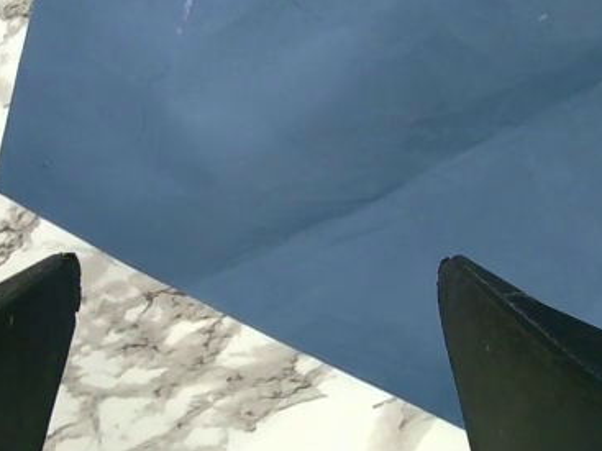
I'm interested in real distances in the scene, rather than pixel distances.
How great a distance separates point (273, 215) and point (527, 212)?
11.0cm

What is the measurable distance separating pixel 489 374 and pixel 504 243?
0.174 metres

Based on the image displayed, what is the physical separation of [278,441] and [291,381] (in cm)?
3.8

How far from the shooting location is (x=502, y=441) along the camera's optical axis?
0.111 m

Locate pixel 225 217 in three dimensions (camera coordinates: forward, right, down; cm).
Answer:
(29.8, -3.5, -0.4)

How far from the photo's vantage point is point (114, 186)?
0.302 meters

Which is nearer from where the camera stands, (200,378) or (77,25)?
(77,25)

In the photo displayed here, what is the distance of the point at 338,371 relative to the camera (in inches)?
12.48

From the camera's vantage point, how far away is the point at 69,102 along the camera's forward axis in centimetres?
28.9

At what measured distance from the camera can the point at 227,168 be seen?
0.948ft

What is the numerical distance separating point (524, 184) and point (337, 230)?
0.082 metres

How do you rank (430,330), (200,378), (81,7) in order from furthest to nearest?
(200,378) > (430,330) > (81,7)

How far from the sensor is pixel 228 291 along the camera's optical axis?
311 millimetres

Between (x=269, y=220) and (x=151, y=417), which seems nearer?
(x=269, y=220)

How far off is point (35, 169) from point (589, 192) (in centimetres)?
25.1

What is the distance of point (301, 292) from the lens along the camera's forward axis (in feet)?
1.001

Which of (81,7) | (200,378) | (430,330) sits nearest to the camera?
(81,7)

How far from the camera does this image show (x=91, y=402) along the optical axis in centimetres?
34.9

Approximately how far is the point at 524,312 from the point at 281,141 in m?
0.187

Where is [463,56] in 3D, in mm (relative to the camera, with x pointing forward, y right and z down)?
(256, 65, -68)

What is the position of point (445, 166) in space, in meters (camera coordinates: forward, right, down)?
(0.273, 0.061, -0.025)

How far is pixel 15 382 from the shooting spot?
11.5cm
